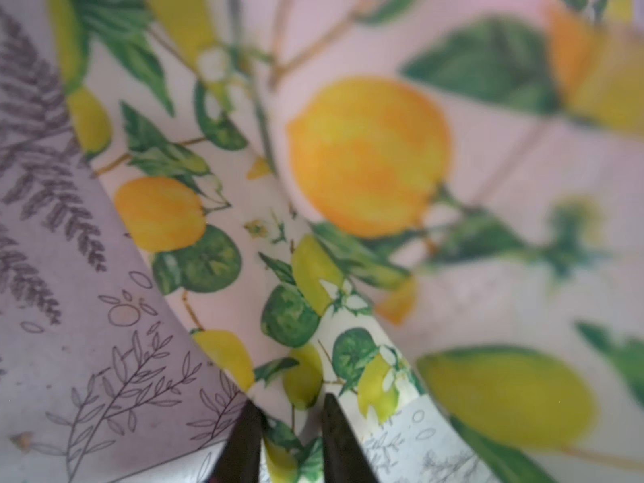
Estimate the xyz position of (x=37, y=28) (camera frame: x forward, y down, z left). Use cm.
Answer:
(5.6, -4.5, 6.5)

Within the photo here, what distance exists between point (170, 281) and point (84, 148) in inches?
1.46

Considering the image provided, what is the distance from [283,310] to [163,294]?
1.41 inches

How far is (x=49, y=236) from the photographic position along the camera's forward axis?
60 millimetres

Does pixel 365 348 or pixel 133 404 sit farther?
pixel 365 348

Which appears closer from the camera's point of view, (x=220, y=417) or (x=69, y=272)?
(x=69, y=272)

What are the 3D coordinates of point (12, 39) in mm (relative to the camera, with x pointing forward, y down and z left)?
(54, -42, 69)

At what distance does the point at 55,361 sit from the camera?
0.208 ft

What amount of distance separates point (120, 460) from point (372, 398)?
85 millimetres

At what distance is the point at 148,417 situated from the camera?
7.5 centimetres

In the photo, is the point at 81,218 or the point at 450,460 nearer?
the point at 81,218

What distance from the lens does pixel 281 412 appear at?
8.2 cm

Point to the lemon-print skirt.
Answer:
(368, 159)

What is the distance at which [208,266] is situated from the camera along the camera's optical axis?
74 millimetres

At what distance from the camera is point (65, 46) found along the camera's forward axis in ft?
0.187

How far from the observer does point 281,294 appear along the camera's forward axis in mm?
85

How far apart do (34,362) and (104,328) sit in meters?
0.018

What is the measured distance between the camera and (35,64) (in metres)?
0.056
